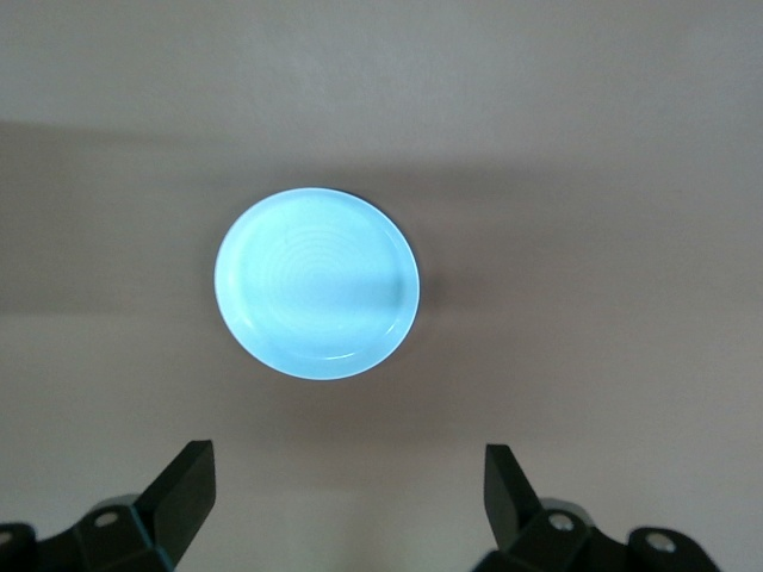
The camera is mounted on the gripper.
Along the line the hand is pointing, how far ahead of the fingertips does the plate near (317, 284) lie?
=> I'd say 11.0 in.
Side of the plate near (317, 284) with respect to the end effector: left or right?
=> From what I can see, left.
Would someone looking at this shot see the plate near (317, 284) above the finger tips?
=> Yes.
